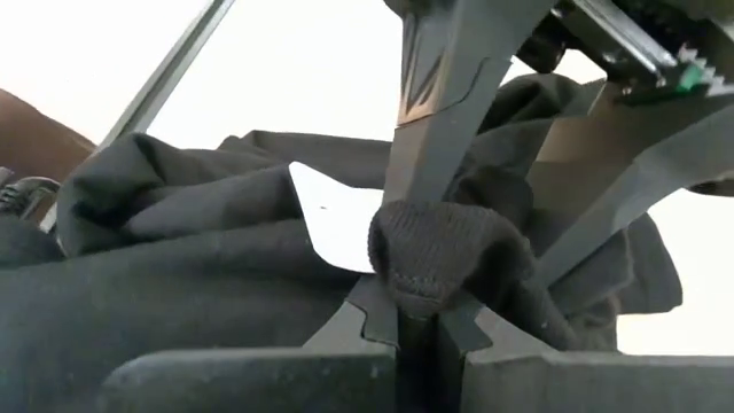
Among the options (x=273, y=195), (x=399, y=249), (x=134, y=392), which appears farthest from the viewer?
(x=273, y=195)

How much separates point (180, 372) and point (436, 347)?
5.1cm

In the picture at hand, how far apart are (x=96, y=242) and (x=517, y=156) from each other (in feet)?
0.527

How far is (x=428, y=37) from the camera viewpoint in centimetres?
8.3

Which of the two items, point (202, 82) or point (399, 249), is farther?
point (202, 82)

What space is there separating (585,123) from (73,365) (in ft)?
0.608

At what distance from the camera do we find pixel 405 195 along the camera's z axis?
90 mm

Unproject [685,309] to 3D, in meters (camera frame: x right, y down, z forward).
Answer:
(0.193, 0.060, 0.223)

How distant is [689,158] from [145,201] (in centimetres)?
18.5

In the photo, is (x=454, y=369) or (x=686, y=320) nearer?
(x=454, y=369)

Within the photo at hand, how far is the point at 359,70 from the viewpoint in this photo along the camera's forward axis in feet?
0.957

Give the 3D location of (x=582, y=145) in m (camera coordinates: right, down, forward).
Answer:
(0.061, -0.019, 0.105)

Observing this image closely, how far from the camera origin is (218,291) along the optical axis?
0.434 ft

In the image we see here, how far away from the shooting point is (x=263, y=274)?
0.132 metres

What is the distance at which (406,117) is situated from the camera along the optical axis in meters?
0.090

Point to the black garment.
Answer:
(442, 258)

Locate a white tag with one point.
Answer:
[327, 218]

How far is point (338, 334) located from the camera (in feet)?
0.204

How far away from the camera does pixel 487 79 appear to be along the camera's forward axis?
0.083 meters
